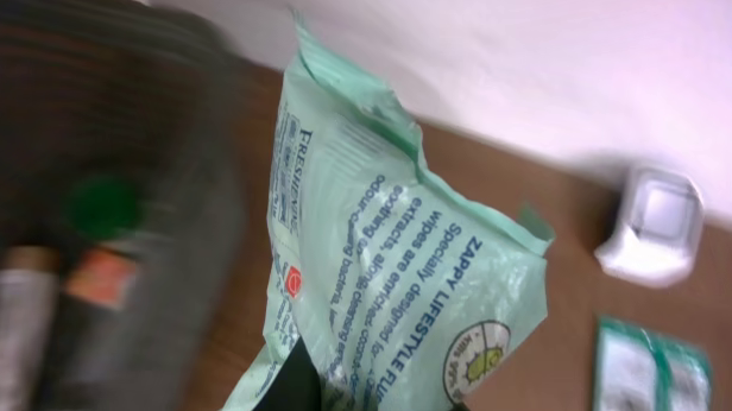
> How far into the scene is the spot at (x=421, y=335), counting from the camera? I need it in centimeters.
Roughly 7.1 cm from the viewpoint.
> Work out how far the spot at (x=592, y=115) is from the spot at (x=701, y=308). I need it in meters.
They're about 0.320 m apart.
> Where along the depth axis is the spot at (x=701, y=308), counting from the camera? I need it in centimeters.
Roughly 53.7 cm from the viewpoint.
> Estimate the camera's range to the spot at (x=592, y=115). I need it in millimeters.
The camera is 489 mm from the spot at (x=592, y=115).
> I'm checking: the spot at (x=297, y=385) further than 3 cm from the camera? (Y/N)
Y
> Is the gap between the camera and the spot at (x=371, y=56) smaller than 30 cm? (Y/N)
N
